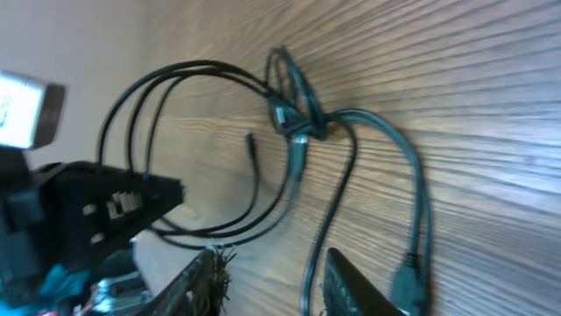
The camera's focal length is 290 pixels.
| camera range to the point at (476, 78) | 162 mm |
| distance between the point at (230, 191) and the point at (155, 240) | 393 mm |
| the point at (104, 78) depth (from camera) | 784 mm |
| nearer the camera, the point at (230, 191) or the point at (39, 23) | The point at (230, 191) |
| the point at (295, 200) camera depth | 281 mm |
